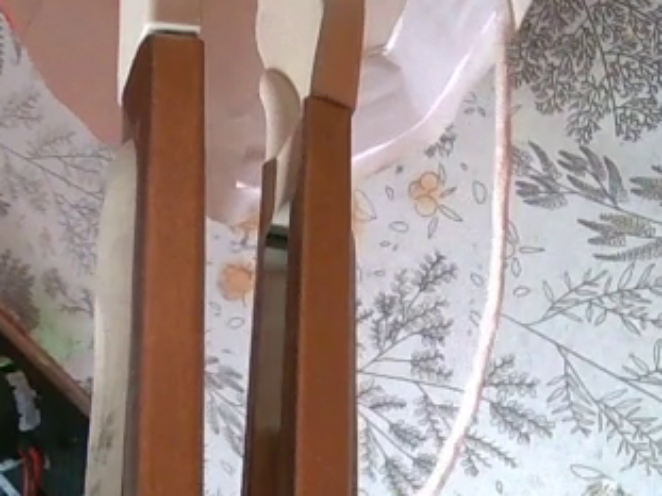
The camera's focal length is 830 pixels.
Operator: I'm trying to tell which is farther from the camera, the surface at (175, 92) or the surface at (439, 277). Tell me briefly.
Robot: It's the surface at (439, 277).
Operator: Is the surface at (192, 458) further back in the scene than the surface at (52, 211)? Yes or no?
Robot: no
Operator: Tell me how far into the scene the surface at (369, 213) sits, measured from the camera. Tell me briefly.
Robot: About 362 mm.
